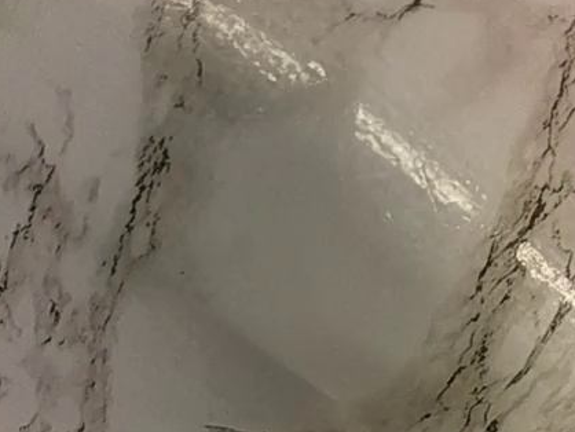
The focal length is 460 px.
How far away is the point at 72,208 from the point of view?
9.4 centimetres

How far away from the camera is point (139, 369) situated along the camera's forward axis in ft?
0.33

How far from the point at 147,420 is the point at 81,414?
0.061 feet

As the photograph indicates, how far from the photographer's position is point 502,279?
0.09 metres

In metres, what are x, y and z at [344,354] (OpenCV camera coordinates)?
(0.012, 0.030, 0.097)

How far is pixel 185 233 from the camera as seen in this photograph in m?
0.09

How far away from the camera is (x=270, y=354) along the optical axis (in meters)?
0.10

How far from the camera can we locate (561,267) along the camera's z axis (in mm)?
91

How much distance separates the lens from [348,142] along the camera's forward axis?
89 mm

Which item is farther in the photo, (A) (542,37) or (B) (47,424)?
(B) (47,424)

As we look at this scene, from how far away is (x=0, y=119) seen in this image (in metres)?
0.09

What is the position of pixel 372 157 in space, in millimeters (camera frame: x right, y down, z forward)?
(16, -11, 89)

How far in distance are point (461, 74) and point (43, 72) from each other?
8.8cm

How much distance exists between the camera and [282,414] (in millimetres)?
101

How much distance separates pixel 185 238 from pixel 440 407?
0.07m

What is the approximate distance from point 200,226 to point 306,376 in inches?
1.57

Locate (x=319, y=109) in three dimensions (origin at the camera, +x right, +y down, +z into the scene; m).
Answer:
(0.006, -0.020, 0.088)

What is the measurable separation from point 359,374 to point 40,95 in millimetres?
93

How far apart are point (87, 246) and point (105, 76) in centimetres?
3.6
